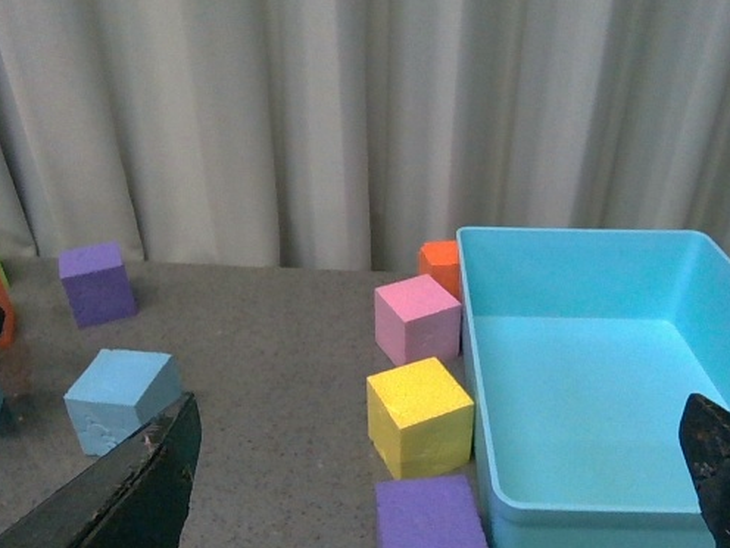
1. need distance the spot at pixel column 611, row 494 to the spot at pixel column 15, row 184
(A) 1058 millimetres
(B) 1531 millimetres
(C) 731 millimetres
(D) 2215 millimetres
C
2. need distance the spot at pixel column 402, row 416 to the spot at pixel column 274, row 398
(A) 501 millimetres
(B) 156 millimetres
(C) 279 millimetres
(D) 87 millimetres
B
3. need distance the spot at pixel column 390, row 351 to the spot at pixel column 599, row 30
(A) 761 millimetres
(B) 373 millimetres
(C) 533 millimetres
B
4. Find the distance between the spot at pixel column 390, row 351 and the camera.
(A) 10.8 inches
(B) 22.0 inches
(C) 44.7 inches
B
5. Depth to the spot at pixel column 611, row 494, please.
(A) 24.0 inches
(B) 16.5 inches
B
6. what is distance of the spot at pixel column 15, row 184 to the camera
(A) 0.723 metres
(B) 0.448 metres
A
